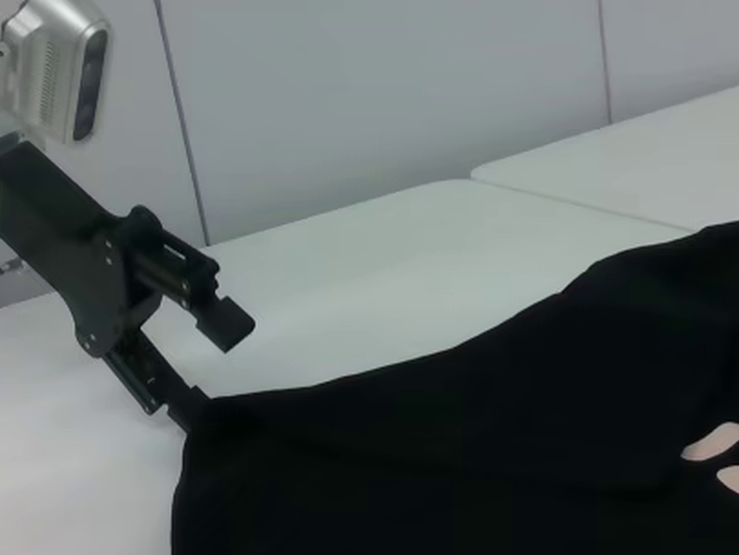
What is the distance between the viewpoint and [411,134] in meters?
0.93

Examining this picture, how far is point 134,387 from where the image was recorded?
0.51m

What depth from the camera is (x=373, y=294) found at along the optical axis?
0.67 meters

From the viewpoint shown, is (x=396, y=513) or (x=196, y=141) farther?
(x=196, y=141)

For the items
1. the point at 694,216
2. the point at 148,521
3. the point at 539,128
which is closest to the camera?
the point at 148,521

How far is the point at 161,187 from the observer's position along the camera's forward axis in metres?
0.86

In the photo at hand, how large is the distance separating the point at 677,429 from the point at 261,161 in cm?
51.3

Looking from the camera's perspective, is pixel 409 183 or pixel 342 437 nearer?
pixel 342 437

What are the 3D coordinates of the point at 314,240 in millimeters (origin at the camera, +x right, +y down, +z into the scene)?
(-39, -27, 792)

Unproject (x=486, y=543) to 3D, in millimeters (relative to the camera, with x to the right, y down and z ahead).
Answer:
(40, 91, 388)

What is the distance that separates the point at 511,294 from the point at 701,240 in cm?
10.6

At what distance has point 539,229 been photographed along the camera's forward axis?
732mm

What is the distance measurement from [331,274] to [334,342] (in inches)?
4.50

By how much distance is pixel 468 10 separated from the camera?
0.93 meters

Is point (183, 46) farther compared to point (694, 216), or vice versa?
point (183, 46)

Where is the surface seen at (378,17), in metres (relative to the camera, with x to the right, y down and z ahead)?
(0.008, -0.213, 0.896)

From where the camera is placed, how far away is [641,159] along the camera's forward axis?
2.795ft

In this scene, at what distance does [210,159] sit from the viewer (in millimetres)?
867

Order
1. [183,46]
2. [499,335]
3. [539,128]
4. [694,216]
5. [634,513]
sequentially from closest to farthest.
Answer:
[634,513]
[499,335]
[694,216]
[183,46]
[539,128]

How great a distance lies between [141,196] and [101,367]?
256mm

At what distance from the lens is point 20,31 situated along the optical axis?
503 mm

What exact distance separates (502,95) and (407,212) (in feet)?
0.66

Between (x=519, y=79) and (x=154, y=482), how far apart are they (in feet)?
1.93
